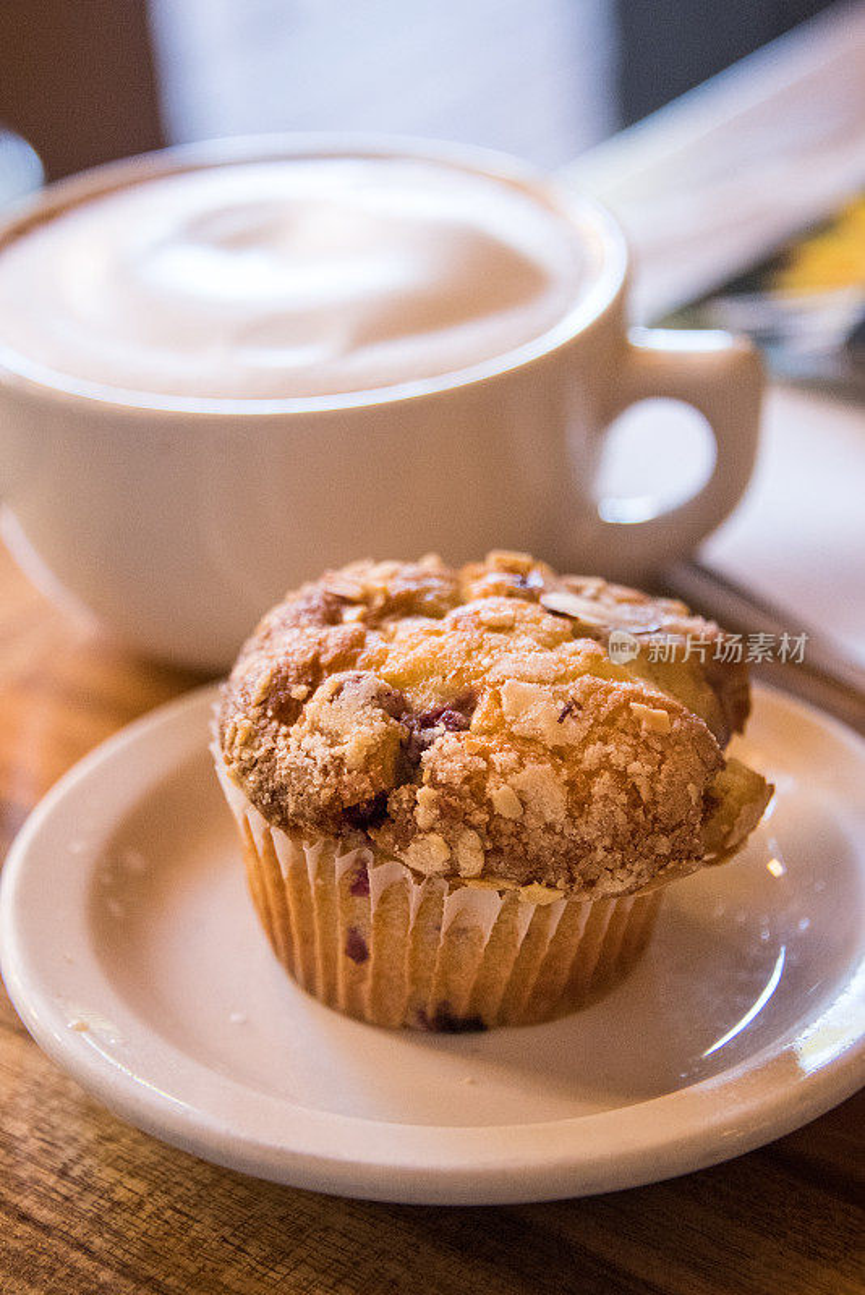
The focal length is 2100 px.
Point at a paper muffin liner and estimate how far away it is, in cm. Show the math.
Location: (431, 936)
Edge pixels: (253, 894), (622, 975)
Span in pixels = √((622 − 253)² + (975 − 894)²) = 378 px
Actual span ≈ 5.8 cm
Depth = focal length × actual span / span in pixels = 2100 × 5.8 / 378 = 32.2 cm
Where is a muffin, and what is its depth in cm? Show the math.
Location: (477, 785)
Edge pixels: (243, 834), (744, 722)
Span in pixels = √((744 − 243)² + (834 − 722)²) = 513 px
Actual span ≈ 7.7 cm
Depth = focal length × actual span / span in pixels = 2100 × 7.7 / 513 = 31.5 cm
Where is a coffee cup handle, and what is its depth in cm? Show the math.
Location: (728, 420)
Edge pixels: (656, 568), (711, 332)
Span in pixels = √((711 − 656)² + (568 − 332)²) = 242 px
Actual span ≈ 4.7 cm
Depth = focal length × actual span / span in pixels = 2100 × 4.7 / 242 = 40.8 cm
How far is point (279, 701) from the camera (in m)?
0.32
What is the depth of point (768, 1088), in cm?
28.9
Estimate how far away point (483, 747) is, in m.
0.30
